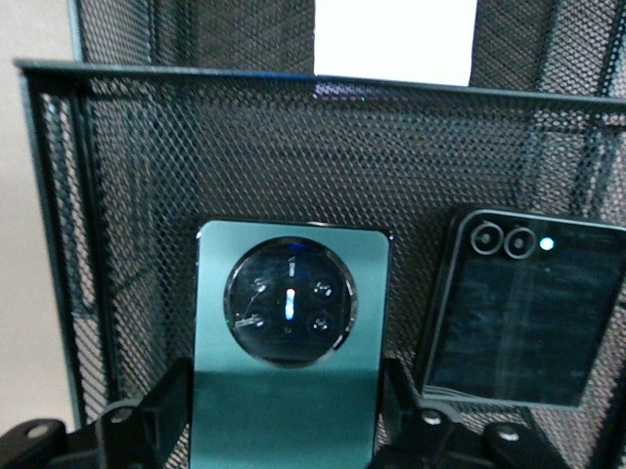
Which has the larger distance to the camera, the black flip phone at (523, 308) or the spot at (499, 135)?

The spot at (499, 135)

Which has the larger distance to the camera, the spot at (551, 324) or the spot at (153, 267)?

The spot at (153, 267)

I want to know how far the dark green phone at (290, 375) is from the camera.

5.4 inches

